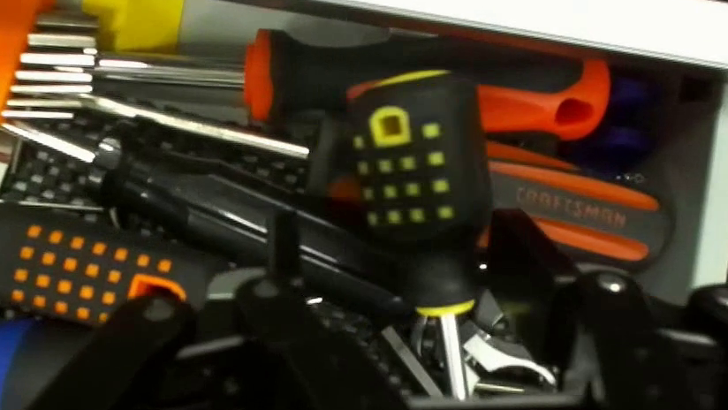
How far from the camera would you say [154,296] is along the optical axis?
4.50 inches

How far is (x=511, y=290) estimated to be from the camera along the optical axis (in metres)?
0.156

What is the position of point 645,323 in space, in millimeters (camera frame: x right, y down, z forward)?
(46, 20, 110)

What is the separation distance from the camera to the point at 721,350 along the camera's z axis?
0.119 meters

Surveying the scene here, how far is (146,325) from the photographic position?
0.350ft

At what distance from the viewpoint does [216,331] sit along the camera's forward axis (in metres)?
0.116

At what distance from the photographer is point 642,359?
98 millimetres

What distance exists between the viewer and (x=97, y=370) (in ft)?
0.310

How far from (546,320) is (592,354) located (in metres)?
0.037

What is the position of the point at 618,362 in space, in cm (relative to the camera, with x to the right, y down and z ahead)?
(3.7, 2.3, 9.7)

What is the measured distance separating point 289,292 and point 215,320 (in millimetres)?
15

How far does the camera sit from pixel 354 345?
98 millimetres

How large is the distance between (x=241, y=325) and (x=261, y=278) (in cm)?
1.1

